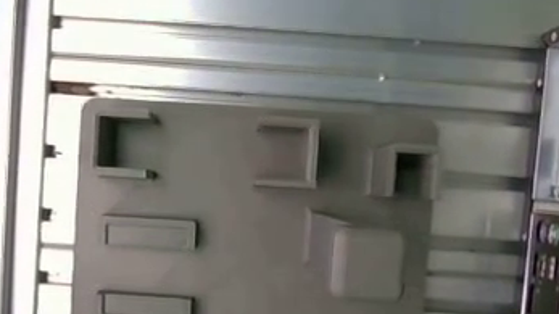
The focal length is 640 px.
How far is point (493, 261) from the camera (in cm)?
39.5
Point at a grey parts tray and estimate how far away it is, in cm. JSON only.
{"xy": [245, 231], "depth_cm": 39.1}
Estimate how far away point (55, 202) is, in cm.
40.2
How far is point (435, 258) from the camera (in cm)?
39.6
